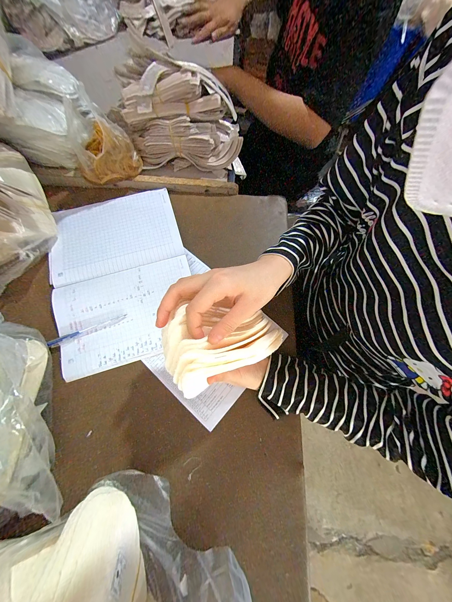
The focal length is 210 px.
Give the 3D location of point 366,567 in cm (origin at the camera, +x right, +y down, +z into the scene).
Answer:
(53.3, 101.2, 78.3)

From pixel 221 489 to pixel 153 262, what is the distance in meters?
0.39

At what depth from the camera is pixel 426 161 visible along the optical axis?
0.20 metres

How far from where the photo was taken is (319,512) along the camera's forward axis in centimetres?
82.5

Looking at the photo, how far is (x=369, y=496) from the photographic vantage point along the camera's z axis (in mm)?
847

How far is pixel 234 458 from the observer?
0.32m

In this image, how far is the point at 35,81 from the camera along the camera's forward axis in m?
0.37

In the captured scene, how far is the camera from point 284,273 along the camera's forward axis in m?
0.26

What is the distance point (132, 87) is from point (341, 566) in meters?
1.59

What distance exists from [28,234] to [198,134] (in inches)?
14.69

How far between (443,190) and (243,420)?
1.236 ft

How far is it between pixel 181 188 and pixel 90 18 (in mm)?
595

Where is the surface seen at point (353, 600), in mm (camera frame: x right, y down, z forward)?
(463, 1082, 745)

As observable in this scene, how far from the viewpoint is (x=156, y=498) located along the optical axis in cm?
28.9

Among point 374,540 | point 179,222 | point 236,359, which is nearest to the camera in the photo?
point 236,359

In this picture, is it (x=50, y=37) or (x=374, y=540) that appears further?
(x=374, y=540)

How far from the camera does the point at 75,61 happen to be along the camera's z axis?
57.6cm

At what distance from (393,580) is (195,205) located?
4.816ft

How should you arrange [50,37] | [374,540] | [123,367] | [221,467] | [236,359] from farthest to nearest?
[374,540]
[50,37]
[123,367]
[221,467]
[236,359]

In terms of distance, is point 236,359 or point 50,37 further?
point 50,37

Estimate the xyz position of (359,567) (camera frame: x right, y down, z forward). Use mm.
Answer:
(507, 1011, 780)

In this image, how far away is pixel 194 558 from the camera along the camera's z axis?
0.898ft

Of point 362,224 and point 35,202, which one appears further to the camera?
point 35,202
